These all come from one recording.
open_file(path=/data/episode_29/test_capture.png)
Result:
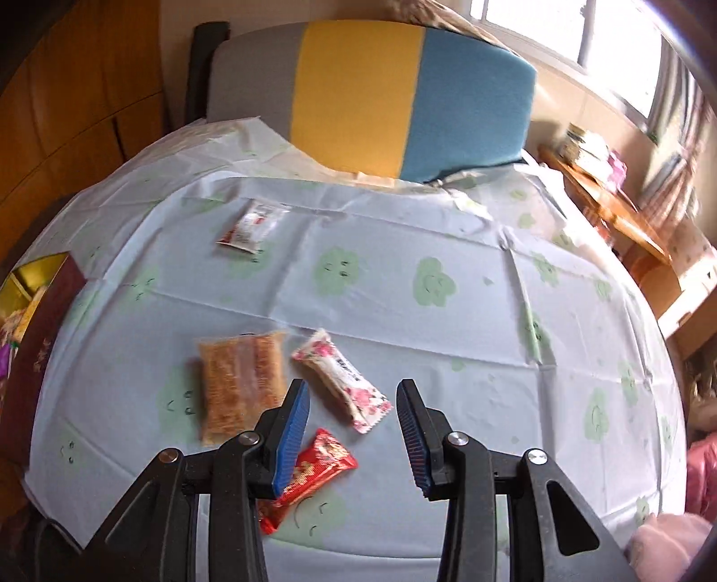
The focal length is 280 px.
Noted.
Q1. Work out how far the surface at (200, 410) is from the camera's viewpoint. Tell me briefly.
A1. Maybe 177 mm.

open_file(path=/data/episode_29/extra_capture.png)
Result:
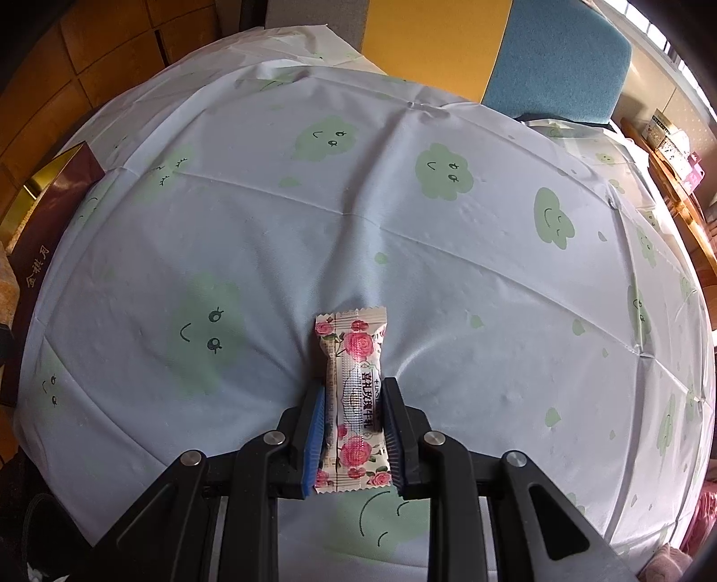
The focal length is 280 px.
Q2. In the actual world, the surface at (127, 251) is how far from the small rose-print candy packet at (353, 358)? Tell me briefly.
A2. Roughly 169 mm.

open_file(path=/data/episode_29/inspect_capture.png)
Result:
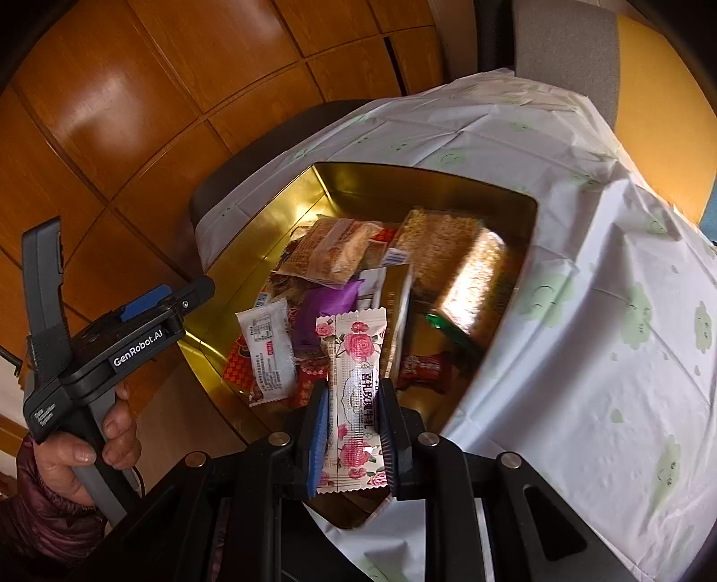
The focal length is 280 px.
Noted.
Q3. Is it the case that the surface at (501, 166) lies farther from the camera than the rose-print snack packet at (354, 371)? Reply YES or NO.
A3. YES

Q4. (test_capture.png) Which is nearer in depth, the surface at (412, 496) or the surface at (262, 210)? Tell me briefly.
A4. Closer: the surface at (412, 496)

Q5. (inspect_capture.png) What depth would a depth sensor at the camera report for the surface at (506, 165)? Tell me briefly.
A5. Roughly 277 mm from the viewpoint.

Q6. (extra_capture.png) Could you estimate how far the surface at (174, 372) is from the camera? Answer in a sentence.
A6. It's about 117 mm away.

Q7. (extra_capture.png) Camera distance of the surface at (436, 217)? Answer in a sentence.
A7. It's roughly 159 mm from the lens.

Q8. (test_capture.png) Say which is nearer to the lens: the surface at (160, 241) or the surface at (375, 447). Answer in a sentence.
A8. The surface at (375, 447) is closest.

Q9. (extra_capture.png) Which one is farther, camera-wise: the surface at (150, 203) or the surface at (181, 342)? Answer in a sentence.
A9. That would be the surface at (150, 203).

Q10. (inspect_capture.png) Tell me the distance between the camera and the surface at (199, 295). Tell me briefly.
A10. Estimated at 183 mm.

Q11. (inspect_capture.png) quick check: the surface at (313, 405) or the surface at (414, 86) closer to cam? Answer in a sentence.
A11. The surface at (313, 405) is closest.

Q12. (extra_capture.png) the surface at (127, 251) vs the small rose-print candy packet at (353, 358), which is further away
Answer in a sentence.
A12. The surface at (127, 251) is the more distant one.

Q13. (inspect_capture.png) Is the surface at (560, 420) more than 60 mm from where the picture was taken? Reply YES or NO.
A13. YES

